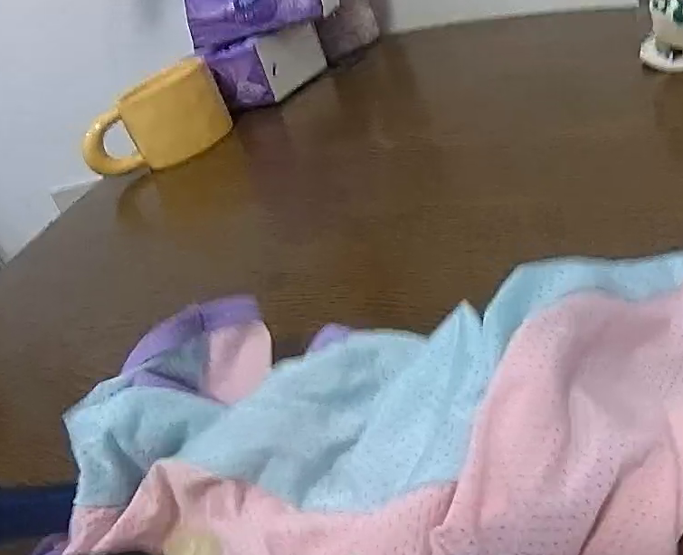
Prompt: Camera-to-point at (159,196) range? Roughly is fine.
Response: around 0.57 m

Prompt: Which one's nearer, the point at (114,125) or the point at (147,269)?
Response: the point at (147,269)

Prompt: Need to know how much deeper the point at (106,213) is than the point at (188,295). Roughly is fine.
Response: around 0.21 m

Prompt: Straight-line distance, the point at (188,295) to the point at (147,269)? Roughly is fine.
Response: around 0.07 m

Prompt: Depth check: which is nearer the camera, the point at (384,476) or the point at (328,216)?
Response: the point at (384,476)

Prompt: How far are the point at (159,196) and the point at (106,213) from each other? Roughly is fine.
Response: around 0.07 m

